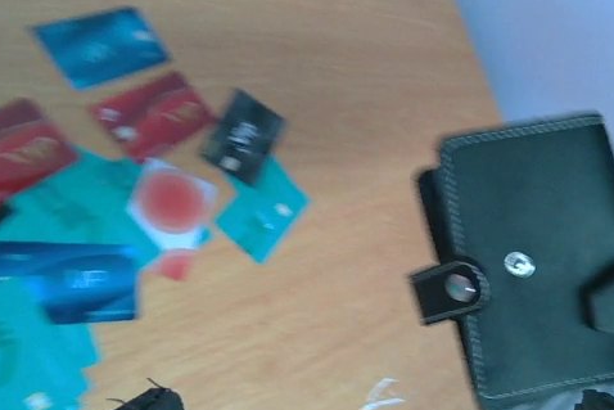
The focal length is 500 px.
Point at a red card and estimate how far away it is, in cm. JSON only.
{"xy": [157, 115], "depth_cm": 39.9}
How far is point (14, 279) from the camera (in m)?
0.309
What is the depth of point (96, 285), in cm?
33.6
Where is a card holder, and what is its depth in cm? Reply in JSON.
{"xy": [526, 206], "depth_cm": 18.9}
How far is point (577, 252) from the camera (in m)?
0.191
